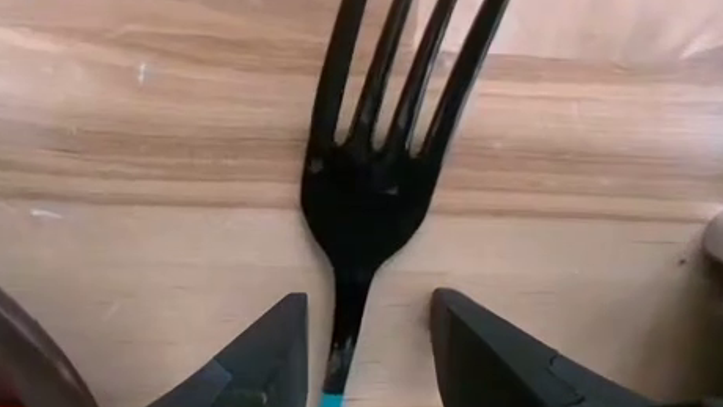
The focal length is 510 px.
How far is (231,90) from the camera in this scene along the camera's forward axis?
91 mm

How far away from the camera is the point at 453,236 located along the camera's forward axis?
10.6 cm

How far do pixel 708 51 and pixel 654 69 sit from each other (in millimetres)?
10

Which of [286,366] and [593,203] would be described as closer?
[286,366]

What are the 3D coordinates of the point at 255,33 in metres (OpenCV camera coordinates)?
(-0.019, -0.030, 0.089)

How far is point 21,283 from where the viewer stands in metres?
0.096

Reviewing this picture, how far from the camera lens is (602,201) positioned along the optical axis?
10.7 cm

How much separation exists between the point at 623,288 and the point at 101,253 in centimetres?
11.0

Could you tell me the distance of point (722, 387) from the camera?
0.127 metres

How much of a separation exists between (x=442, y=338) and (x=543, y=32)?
0.058 m

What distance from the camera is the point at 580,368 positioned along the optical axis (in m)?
0.070

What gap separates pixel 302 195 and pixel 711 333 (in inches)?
3.91

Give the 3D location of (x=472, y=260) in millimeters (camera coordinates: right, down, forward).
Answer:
(23, 12, 108)

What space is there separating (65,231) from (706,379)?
0.148 m

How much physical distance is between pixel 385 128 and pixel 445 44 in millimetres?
18

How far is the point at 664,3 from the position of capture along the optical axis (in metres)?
0.096

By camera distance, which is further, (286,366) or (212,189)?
(212,189)

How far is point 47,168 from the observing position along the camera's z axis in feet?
0.297

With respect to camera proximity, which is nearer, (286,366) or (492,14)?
(286,366)

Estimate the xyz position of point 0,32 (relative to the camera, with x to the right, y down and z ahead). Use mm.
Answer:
(-62, -29, 83)

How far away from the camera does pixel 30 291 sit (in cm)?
9.7
